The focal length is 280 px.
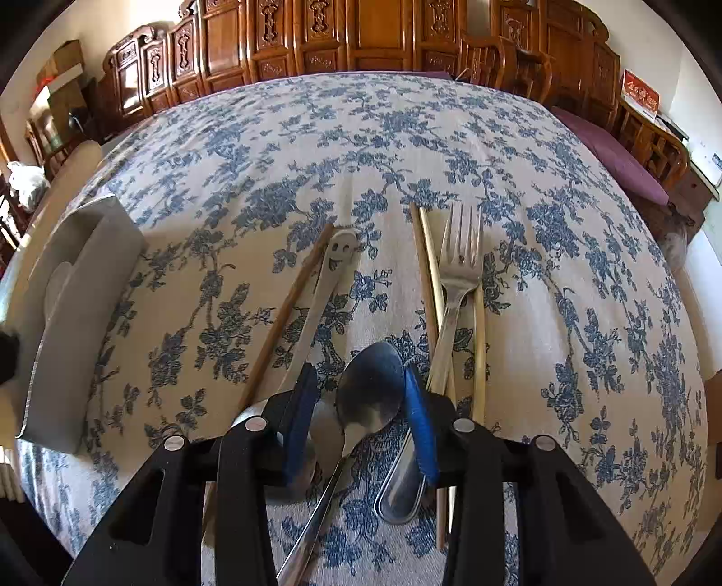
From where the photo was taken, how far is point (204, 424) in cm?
11.8

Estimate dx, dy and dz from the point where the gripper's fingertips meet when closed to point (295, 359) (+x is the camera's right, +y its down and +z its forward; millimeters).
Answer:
(-33, -9, 6)

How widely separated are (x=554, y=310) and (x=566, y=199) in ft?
0.49

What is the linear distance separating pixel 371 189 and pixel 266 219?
0.08 metres

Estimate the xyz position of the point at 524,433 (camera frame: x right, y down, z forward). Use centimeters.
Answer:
(8.2, 6.4, 11.0)

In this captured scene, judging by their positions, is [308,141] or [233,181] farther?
[308,141]

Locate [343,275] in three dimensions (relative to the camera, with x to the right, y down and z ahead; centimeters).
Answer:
(-0.9, -1.7, 16.1)

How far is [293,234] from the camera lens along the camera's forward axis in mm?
181

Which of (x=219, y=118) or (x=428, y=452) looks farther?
(x=219, y=118)

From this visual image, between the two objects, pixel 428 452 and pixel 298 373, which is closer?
pixel 428 452

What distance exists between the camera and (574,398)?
0.11 meters

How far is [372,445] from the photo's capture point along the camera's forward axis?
0.11 meters

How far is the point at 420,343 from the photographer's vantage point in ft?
0.45

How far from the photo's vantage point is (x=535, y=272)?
0.16 metres

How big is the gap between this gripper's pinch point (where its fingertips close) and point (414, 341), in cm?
3.3

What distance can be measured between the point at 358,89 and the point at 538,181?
1.077 ft

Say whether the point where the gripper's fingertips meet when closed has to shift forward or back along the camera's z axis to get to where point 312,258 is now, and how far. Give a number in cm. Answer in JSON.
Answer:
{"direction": "forward", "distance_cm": 3.8}

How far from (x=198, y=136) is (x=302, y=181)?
0.26 meters

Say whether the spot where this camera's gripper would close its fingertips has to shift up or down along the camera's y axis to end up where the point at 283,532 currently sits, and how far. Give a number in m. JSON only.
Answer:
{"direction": "down", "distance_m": 0.067}

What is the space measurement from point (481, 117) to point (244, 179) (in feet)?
1.06

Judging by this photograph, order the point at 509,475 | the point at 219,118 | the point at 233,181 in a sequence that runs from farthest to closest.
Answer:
1. the point at 219,118
2. the point at 233,181
3. the point at 509,475

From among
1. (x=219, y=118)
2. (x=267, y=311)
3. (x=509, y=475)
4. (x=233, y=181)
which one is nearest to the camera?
(x=509, y=475)

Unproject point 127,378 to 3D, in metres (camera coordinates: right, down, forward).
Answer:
(-0.151, 0.048, 0.128)

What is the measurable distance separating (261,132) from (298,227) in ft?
0.67

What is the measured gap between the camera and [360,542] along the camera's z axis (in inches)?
3.50

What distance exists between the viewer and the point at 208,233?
7.33 inches

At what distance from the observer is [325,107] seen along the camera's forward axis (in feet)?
1.02
